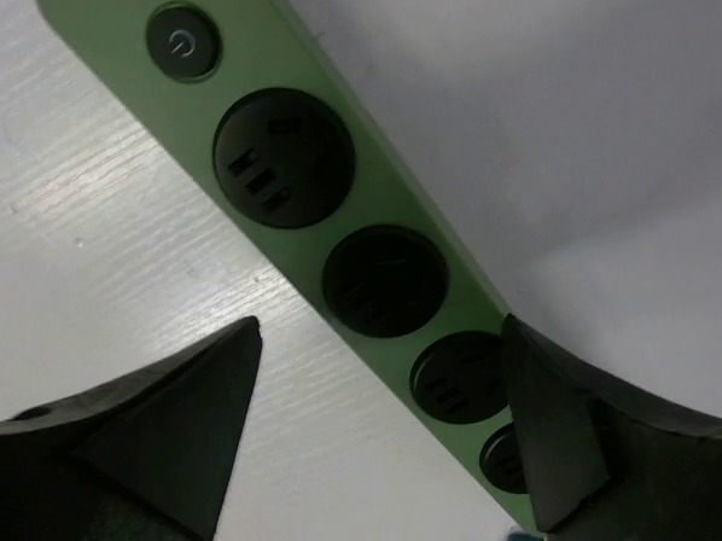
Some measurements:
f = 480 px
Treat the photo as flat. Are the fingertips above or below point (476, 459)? above
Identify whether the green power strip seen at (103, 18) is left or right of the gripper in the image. left
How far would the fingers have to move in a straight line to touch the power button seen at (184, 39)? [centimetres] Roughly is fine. 9
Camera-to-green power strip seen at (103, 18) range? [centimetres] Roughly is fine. 11
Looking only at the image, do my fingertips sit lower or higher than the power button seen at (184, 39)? lower
